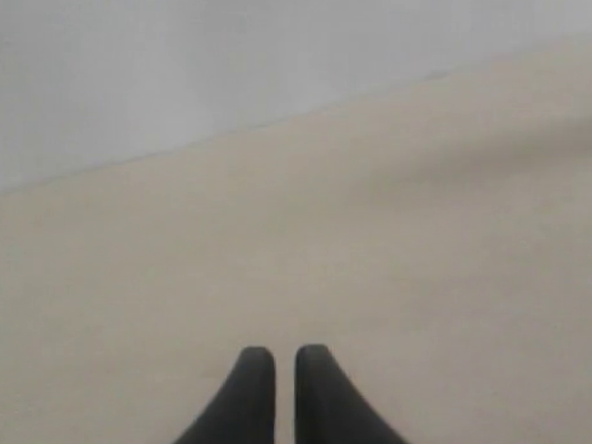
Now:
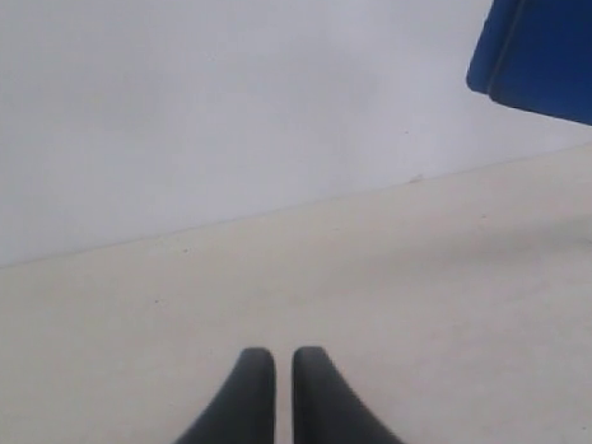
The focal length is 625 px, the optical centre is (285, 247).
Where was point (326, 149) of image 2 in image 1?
[398, 52]
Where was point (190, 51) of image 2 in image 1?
out of view
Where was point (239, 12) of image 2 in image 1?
out of view
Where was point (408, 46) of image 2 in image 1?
out of view
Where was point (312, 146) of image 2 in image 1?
[384, 50]
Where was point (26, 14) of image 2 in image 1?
out of view
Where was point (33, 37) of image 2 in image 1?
out of view
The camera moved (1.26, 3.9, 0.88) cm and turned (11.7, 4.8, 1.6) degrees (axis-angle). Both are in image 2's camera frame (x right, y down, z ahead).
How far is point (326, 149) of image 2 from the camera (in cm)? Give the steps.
In image 1: (398, 52)
Lens distortion: small
With the camera's turn undone = (398, 52) rotated by (-11.7, -4.8, -1.6) degrees = (338, 185)
Parallax in y = 185 - 149 = 36 px
Pixels from centre = 185 - 247 = -62 px
Depth = (focal length × move down - pixels from centre × move ahead) / parallax = (625 × 3.9 - (-62) × 0.88) / 36 = (2437.5 - (-54.56)) / 36 = 2492.06 / 36 = 69.2 cm
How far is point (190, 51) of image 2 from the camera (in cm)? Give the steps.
In image 1: out of view, so can't triangulate
Depth by eye ≈ 58.1 cm
